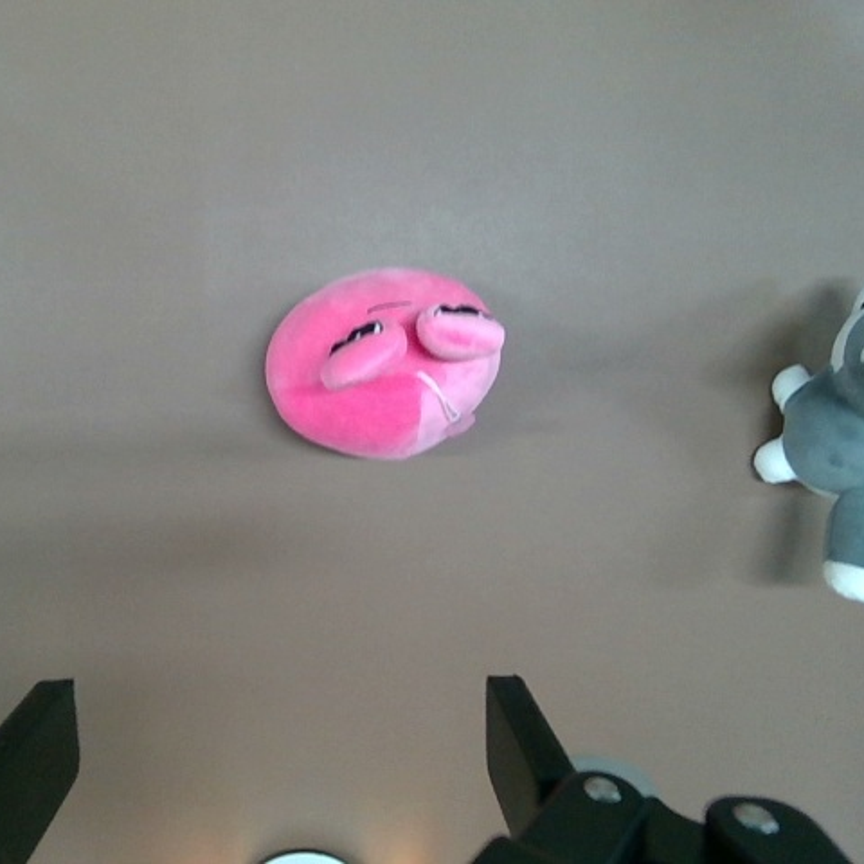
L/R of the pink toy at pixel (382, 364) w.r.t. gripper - Right.
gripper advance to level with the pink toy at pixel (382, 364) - 0.347 metres.
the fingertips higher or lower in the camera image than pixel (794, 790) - Higher.
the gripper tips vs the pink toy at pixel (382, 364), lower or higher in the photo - Lower.
